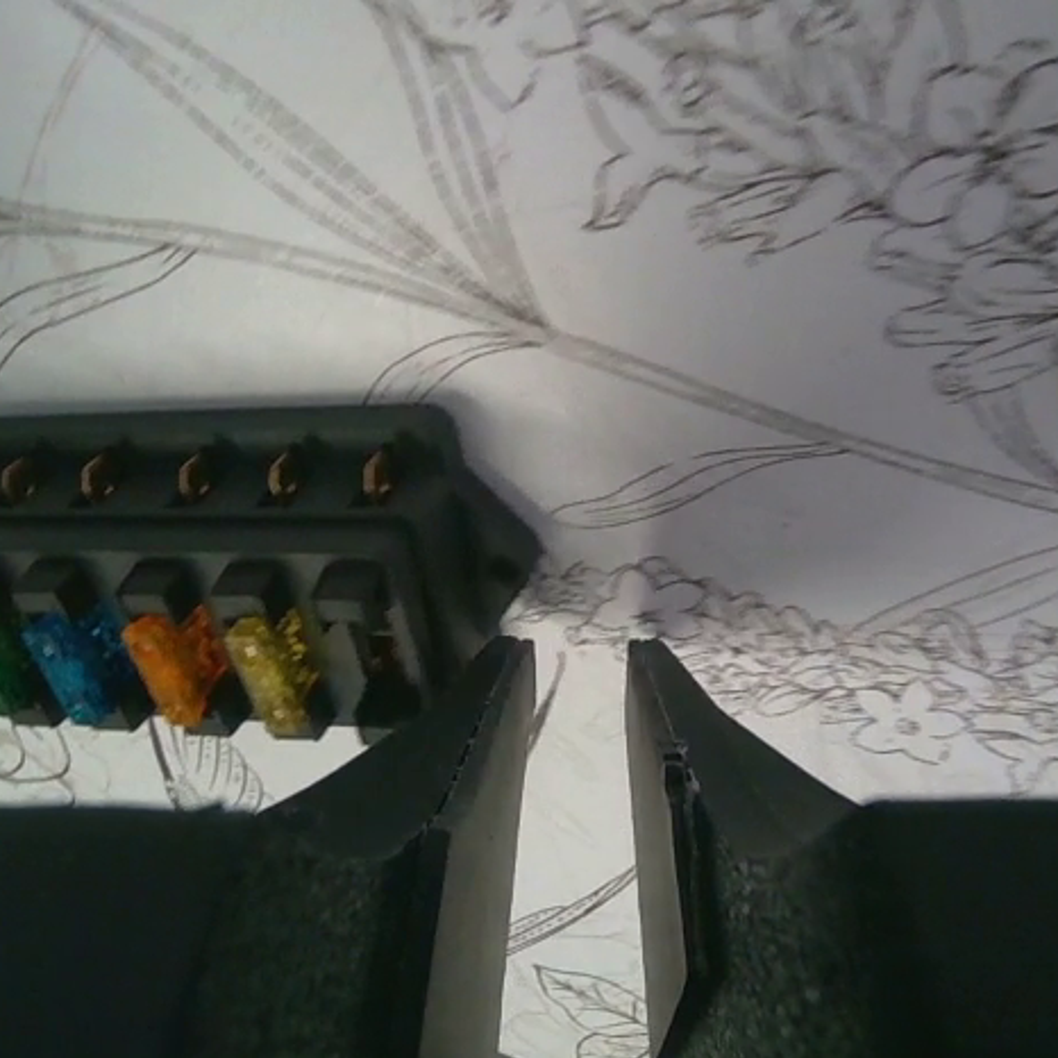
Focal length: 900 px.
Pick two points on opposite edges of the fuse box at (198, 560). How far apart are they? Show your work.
Real size ≈ 5.0 cm
Edges: (198, 412), (198, 732)
Apparent size = 732 − 412 = 320 px
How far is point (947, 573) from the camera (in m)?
0.140
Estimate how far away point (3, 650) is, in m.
0.136
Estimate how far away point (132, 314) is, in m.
0.136
